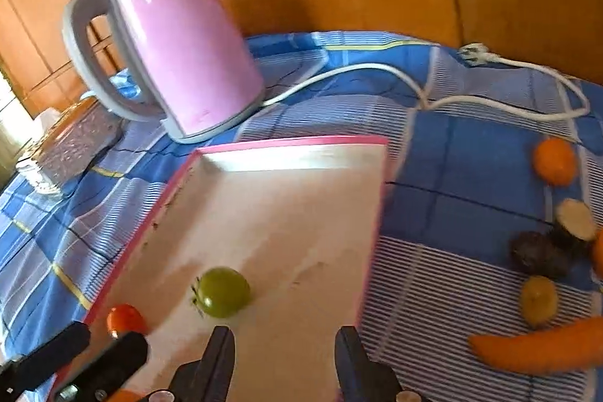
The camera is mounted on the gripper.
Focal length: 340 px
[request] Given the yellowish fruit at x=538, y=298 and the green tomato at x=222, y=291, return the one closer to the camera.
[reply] the yellowish fruit
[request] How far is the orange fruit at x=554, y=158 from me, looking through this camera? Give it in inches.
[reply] 7.4 inches
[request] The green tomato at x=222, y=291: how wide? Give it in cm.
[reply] 3.4 centimeters
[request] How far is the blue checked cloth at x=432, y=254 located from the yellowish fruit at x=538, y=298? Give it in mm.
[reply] 76 millimeters
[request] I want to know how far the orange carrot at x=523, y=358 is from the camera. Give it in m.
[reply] 0.132 meters
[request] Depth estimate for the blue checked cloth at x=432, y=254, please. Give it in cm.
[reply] 20.2 centimeters
